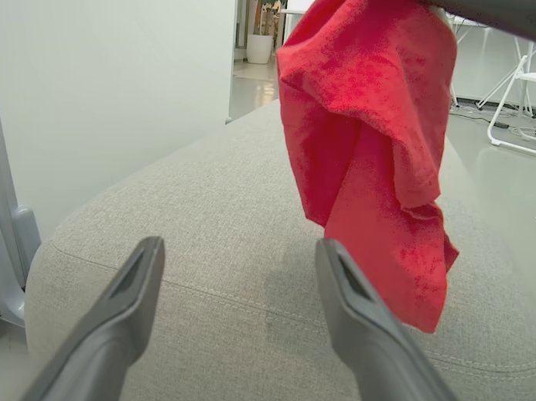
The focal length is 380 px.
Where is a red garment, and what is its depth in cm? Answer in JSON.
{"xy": [367, 53], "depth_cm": 20.0}
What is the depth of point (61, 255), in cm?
40.5
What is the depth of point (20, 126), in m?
0.64
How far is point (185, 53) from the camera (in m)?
1.07
